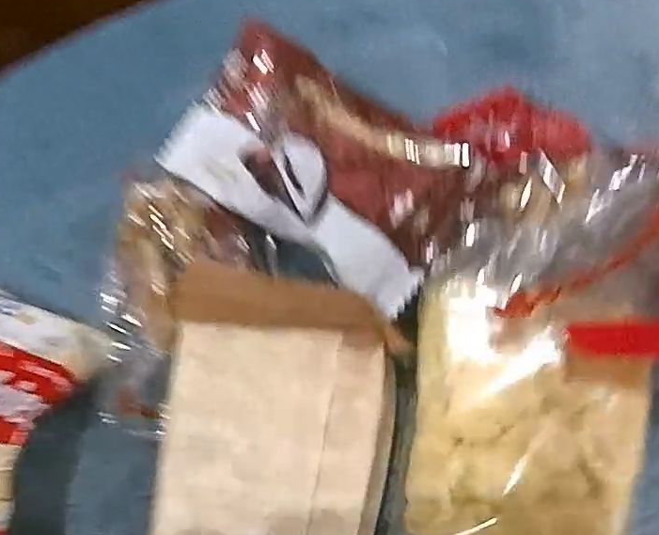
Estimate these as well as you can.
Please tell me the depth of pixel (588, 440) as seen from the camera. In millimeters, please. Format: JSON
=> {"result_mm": 118}
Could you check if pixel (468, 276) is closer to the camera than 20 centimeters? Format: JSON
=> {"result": true}
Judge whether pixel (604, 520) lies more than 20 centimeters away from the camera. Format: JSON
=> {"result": false}
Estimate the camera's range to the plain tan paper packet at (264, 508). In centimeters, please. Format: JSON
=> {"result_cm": 12.8}
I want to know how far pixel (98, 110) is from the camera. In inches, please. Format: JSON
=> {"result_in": 8.2}
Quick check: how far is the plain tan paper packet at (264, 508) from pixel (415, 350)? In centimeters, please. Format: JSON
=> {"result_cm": 5.5}
